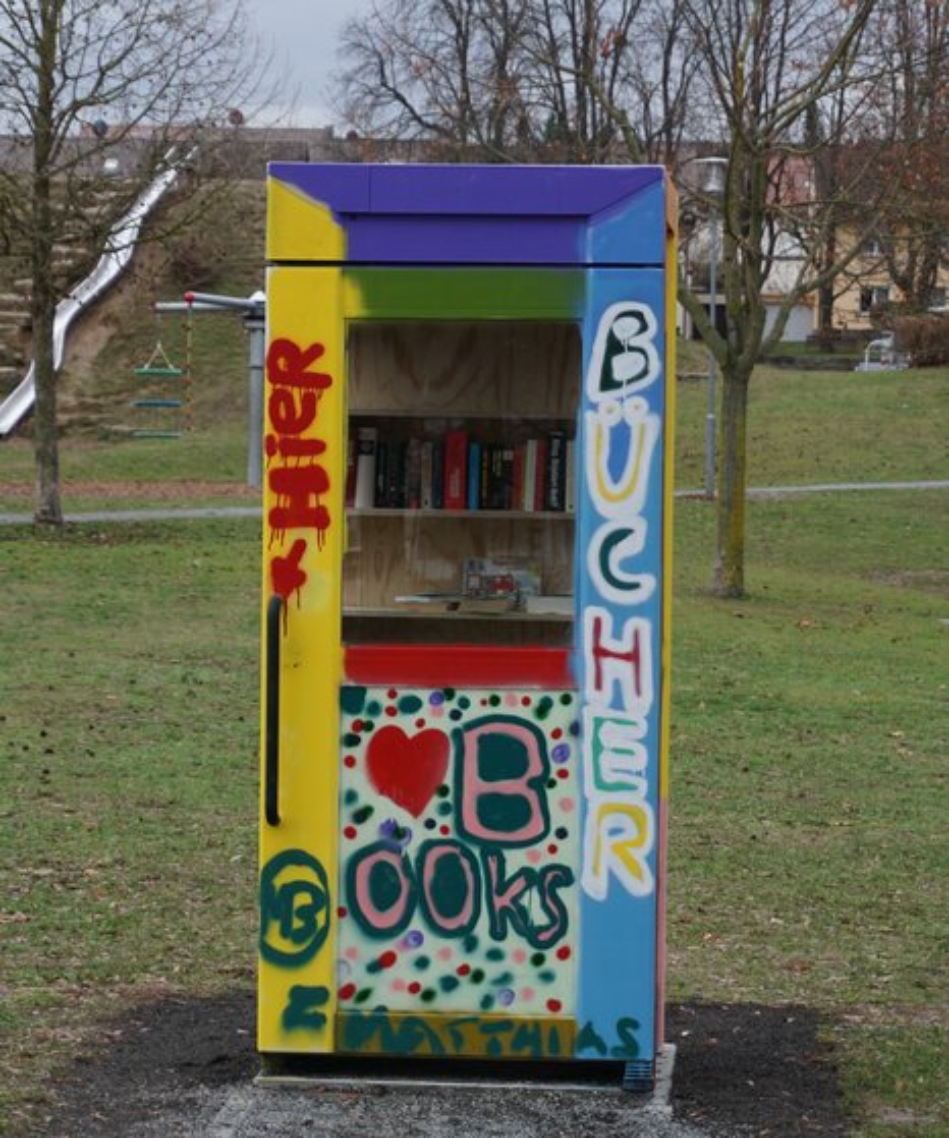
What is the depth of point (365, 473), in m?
7.074
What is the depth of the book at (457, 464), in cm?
721.1
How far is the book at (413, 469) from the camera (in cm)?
718.0
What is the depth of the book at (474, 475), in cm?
718.4
